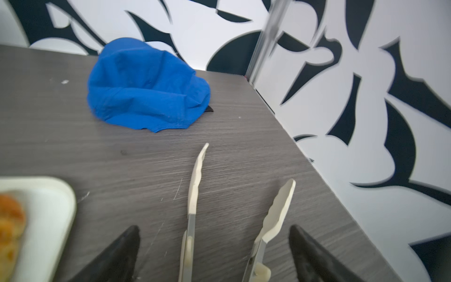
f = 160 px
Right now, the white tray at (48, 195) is 0.162 m from the gripper tips.
